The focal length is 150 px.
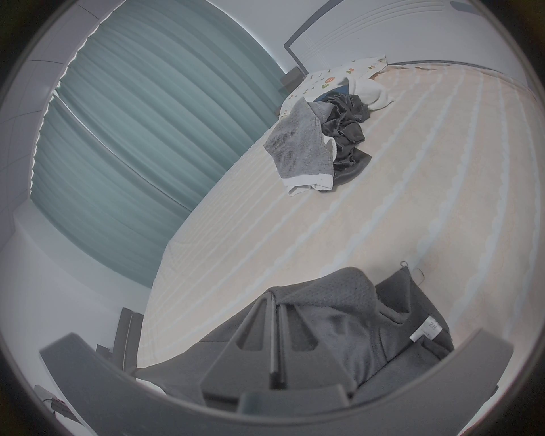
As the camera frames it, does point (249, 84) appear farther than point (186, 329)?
Yes

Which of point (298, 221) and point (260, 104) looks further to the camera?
point (260, 104)

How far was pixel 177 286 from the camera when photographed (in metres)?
0.519

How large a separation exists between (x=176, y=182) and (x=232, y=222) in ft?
4.021

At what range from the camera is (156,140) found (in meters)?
1.049

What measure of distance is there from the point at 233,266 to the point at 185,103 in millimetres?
1472

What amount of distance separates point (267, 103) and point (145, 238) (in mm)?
2057

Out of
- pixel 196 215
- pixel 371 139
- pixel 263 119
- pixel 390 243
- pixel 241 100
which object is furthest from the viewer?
pixel 263 119

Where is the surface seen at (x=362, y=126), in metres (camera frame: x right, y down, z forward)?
(0.240, -0.243, 0.314)

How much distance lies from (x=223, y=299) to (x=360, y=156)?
16.61 inches

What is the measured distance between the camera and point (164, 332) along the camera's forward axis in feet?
1.285

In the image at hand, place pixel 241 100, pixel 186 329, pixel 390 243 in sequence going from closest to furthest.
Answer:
pixel 390 243 < pixel 186 329 < pixel 241 100

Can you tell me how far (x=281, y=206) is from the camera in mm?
355

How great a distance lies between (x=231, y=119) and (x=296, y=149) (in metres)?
1.248

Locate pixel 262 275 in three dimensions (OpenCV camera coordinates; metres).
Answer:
(-0.018, 0.108, 0.267)

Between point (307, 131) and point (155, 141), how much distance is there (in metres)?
1.499

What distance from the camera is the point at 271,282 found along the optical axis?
0.806 ft

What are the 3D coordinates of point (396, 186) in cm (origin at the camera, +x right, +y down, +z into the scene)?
(19.1, -4.8, 18.2)

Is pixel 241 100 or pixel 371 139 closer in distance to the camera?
pixel 371 139

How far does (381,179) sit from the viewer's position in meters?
0.207

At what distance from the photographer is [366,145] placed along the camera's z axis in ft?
0.892

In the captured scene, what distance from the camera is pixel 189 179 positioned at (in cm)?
134.3

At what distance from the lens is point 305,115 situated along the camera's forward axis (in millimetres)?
271
